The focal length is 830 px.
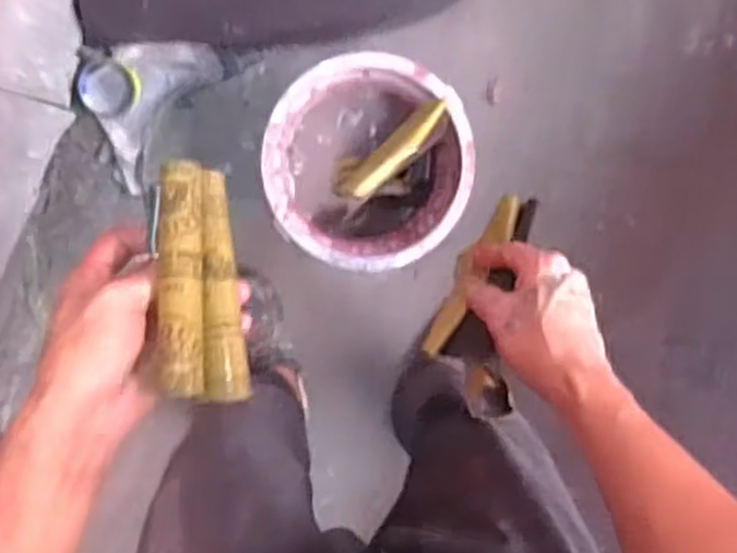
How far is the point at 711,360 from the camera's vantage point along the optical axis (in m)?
1.393

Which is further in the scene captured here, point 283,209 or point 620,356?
point 620,356

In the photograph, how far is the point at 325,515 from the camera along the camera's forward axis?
1.259m

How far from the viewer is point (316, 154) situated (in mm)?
1166

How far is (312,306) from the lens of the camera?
1.309 m

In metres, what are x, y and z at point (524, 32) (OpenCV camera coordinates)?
(0.236, -0.369, 1.260)

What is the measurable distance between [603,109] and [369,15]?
1.354ft

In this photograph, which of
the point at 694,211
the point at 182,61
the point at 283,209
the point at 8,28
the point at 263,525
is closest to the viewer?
the point at 263,525

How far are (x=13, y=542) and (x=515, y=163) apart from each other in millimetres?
1046

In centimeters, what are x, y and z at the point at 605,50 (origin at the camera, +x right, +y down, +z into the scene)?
(36.6, -34.8, 129.0)

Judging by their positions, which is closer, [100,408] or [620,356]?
[100,408]

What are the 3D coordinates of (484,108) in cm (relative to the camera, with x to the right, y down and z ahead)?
(17.9, -25.9, 128.5)

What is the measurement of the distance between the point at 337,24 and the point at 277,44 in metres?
0.093

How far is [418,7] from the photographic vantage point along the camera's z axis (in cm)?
111.9

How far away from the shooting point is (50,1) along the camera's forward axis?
1.003 m

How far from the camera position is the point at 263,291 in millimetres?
1286

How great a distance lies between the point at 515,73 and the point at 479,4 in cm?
11.7

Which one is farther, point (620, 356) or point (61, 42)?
point (620, 356)

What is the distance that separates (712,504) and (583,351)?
122 millimetres

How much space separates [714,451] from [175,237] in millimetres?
1175

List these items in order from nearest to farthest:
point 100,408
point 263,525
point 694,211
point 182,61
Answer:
point 100,408
point 263,525
point 182,61
point 694,211

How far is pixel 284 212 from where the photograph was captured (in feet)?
3.520

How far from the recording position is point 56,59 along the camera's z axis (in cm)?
109.4
